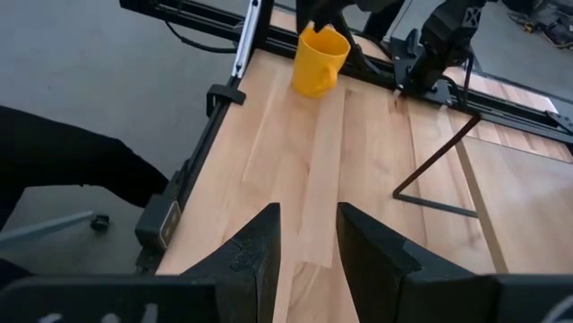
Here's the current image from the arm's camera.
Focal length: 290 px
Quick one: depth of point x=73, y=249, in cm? 109 centimeters.
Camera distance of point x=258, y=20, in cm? 54 centimeters.
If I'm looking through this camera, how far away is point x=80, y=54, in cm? 166 centimeters.
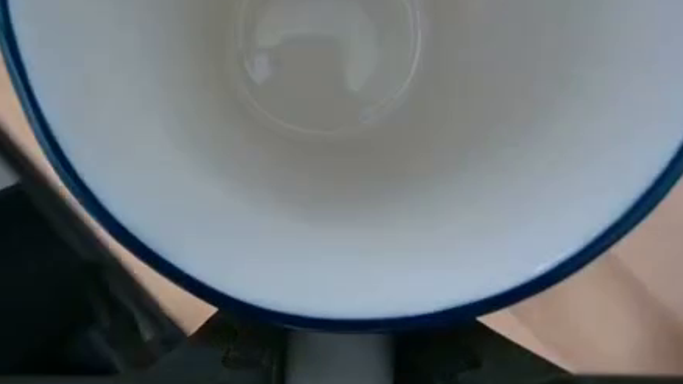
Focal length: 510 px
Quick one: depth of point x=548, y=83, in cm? 10 centimeters.
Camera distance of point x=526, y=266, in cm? 7 centimeters.
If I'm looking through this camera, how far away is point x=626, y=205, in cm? 7 centimeters.
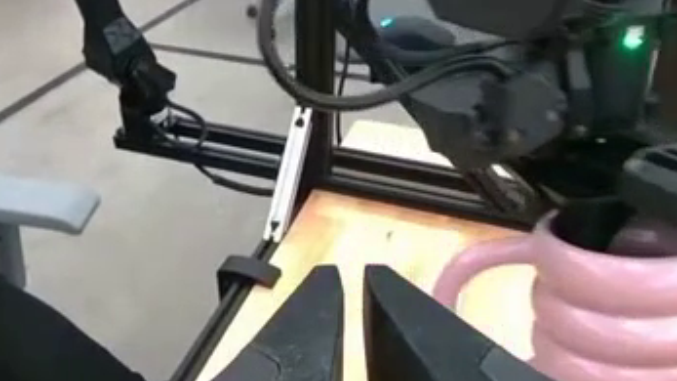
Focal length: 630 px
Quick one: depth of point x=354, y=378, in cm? 54 centimeters.
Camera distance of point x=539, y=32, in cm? 23 centimeters.
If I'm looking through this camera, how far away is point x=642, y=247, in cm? 28 centimeters.
